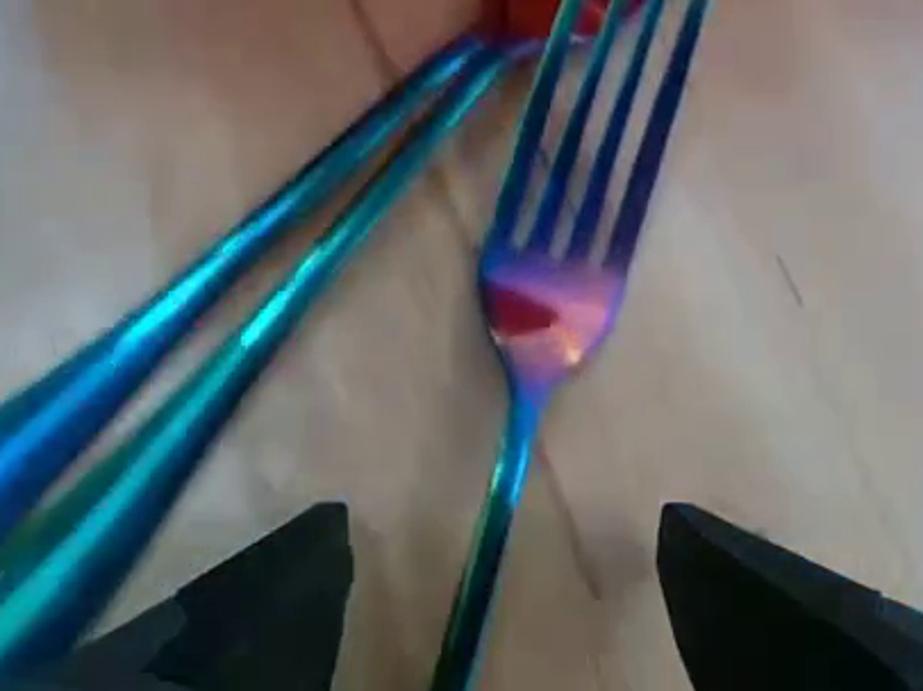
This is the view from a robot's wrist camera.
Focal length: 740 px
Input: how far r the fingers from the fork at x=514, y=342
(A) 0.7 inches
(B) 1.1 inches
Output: B
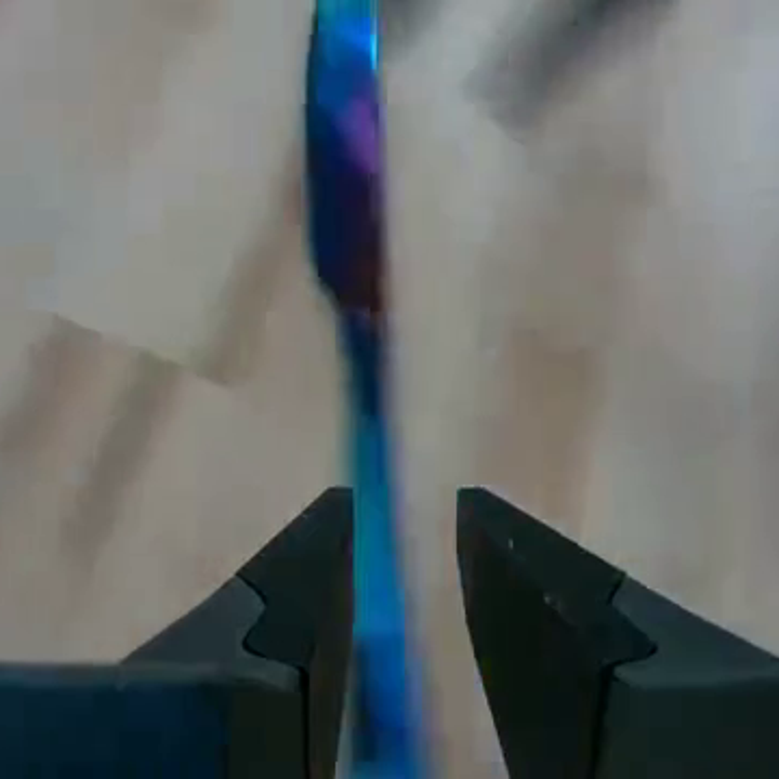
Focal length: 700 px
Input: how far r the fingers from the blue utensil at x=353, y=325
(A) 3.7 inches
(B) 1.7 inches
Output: A
